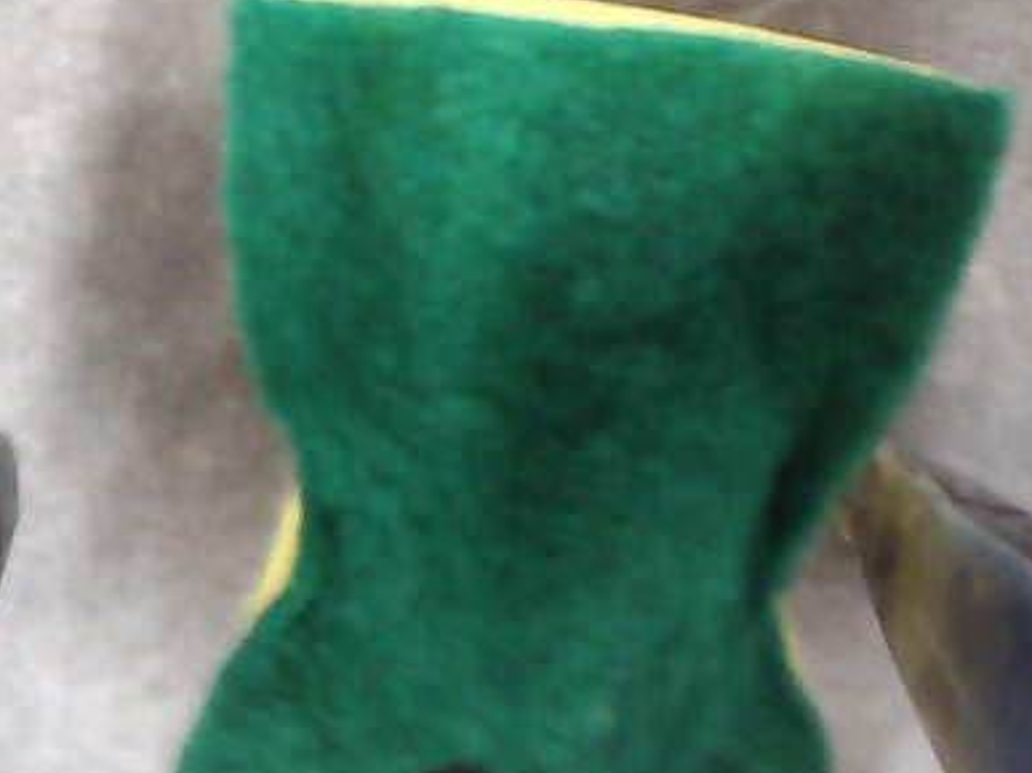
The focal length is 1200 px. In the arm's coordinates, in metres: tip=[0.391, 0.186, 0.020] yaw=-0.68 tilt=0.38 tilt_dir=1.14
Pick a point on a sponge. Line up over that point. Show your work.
Sponge: pixel (593, 270)
Spot straight below the gripper: (438, 465)
Error right in the image ≈ 0.015 m
Error up in the image ≈ 0.024 m
Image right, in the arm's axes = (cos(yaw), sin(yaw)) = (cos(-0.68), sin(-0.68)) = (0.778, -0.629)
Image up, in the arm's axes = (-sin(yaw), cos(yaw)) = (0.629, 0.778)
Move = error right × image right + error up × image up = 0.015 × (0.778, -0.629) + 0.024 × (0.629, 0.778) = (0.027, 0.009) m
Target = tip + move = (0.391, 0.186) + (0.027, 0.009) = (0.418, 0.195) m
Length of the move = √(0.027² + 0.009²) = 0.028 m
Lined up already (within 0.02 m)? 0.028 ≥ 0.02, so no
